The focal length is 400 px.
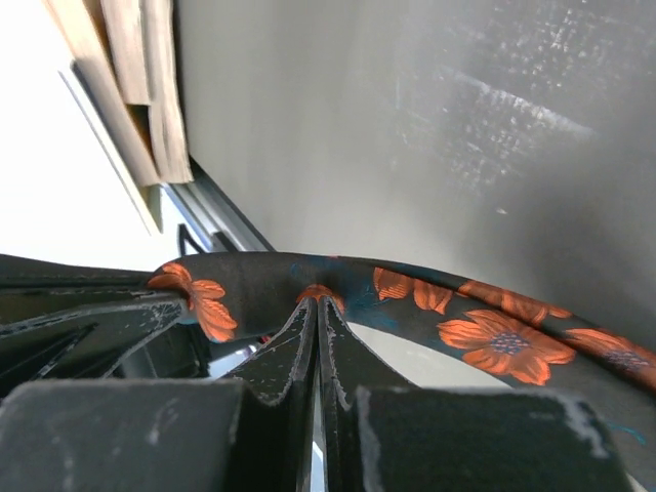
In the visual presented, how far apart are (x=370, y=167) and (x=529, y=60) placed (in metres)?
0.10

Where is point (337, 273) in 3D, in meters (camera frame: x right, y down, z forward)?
(0.004, 0.009, 0.147)

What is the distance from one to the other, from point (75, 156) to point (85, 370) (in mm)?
468

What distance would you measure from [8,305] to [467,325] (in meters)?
0.14

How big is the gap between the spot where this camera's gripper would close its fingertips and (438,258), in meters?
0.08

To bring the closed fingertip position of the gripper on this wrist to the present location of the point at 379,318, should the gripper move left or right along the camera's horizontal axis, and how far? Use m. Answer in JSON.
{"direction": "right", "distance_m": 0.023}

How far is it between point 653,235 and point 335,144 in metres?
0.17

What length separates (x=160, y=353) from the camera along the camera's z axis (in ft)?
1.03

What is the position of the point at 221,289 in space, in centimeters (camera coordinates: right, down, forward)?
(-3.8, 1.4, 14.3)

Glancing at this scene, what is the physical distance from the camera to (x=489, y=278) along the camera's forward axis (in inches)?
7.15

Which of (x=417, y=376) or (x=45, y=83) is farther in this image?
(x=45, y=83)

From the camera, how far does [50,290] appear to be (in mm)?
124

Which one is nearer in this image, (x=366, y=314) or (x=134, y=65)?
(x=366, y=314)

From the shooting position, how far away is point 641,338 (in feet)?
0.45

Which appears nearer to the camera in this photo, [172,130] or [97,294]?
[97,294]

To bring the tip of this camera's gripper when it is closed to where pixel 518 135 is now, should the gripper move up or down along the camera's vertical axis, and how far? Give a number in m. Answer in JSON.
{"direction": "up", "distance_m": 0.064}

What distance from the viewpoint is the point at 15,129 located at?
458 millimetres

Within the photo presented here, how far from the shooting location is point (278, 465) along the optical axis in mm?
53

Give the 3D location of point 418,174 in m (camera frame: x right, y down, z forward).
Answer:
(0.045, -0.037, 0.198)

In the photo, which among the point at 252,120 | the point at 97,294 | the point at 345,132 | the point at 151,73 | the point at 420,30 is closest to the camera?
the point at 97,294

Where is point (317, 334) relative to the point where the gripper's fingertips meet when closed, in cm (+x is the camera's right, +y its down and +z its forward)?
(0.1, 0.2, -4.3)

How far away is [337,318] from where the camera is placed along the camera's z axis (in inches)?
4.64

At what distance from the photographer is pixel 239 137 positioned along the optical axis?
0.35 meters

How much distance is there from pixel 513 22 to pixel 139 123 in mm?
388

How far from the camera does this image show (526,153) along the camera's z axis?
0.500 feet

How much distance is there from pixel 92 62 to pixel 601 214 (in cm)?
41.3

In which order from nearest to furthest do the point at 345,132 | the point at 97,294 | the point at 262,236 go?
the point at 97,294 < the point at 345,132 < the point at 262,236
